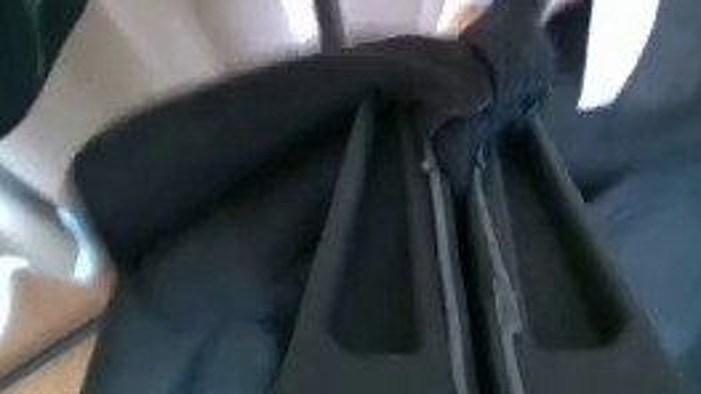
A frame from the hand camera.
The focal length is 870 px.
> Along the viewing direction, how far away is the surface at x=278, y=17?
3.5 feet
> Determine whether the surface at x=142, y=38 is positioned farther from the camera than the surface at x=417, y=1.
No
> From the camera, how far is the surface at x=9, y=275?
4.4 feet
> From the camera's point of view, which is nearer: the surface at x=353, y=14 or the surface at x=155, y=51?
The surface at x=155, y=51
> Tell me the distance from the camera to the surface at x=41, y=256.
4.1 feet
> Estimate the true distance between the surface at x=278, y=17 and the surface at x=353, y=14.
0.8 feet
